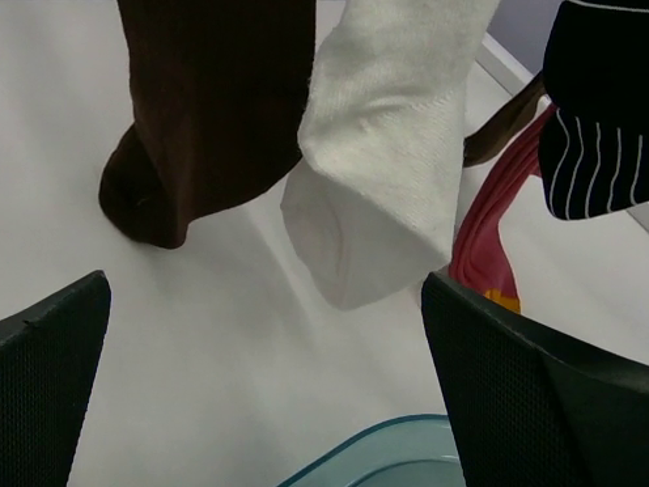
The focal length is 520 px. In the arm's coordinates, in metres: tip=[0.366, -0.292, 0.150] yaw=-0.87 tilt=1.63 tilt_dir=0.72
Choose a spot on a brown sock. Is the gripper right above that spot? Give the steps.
Brown sock: at (204, 55)
Going straight down, the gripper lands at: (195, 451)
Offset right in the picture ~ -0.028 m
Offset up in the picture ~ 0.089 m
Picture right, in the arm's axes = (cos(yaw), sin(yaw)) = (cos(-0.87), sin(-0.87)) = (0.645, -0.764)
Picture up, in the arm's axes = (-sin(yaw), cos(yaw)) = (0.764, 0.645)
Move = offset right * picture right + offset up * picture up = -0.028 * (0.645, -0.764) + 0.089 * (0.764, 0.645) = (0.050, 0.079) m
Target = tip + move = (0.366, -0.292) + (0.050, 0.079) = (0.416, -0.213) m
Distance to move = sqrt(0.050**2 + 0.079**2) = 0.093 m
Lined up (within 0.02 m)? 0.093 >= 0.02, so no
